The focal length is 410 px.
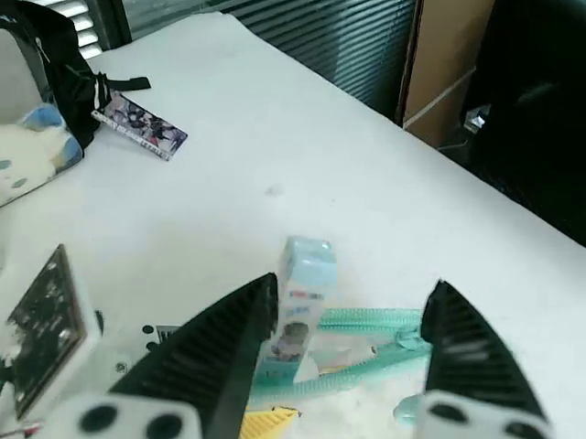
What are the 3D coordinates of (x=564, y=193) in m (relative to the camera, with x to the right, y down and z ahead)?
(0.360, -0.036, 0.567)

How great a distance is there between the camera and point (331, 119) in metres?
0.54

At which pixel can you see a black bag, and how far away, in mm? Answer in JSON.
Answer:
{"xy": [55, 55], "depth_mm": 402}

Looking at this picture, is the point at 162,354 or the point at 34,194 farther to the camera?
the point at 34,194

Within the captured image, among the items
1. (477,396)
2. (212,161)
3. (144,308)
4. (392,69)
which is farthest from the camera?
(392,69)

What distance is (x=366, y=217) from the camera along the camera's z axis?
45.2cm

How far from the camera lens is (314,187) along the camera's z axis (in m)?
0.47

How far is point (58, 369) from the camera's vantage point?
120mm

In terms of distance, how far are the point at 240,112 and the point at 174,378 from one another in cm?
48.9

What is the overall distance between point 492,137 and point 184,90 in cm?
46.7

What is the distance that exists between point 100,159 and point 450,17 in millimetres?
919

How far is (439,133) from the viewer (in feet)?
4.46

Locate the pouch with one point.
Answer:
[366,320]

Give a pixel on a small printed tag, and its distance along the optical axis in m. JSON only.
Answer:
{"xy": [138, 123], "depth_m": 0.487}

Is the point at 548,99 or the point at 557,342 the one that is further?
the point at 548,99

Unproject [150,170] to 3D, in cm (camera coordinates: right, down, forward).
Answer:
(-17.2, -5.6, 47.3)

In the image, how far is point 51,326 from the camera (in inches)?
4.98

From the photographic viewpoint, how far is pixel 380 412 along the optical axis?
13.27 inches

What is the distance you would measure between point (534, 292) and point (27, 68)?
52.1 centimetres

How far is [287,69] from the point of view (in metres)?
0.60
